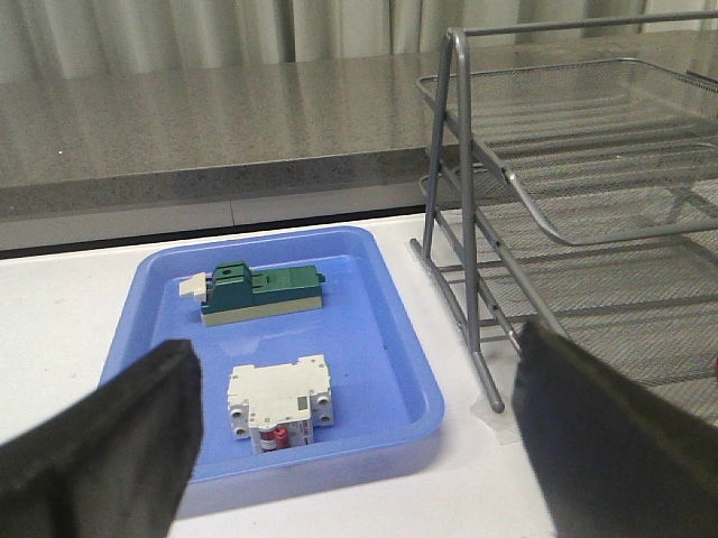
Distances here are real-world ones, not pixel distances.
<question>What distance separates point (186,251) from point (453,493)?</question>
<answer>15.5 inches</answer>
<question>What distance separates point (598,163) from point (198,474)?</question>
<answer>15.7 inches</answer>
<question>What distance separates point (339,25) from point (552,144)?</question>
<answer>32.5 inches</answer>
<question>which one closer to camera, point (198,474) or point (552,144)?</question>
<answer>point (198,474)</answer>
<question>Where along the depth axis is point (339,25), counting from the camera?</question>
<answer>47.4 inches</answer>
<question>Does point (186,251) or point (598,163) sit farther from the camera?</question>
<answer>point (186,251)</answer>
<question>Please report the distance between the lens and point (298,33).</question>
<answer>46.7 inches</answer>
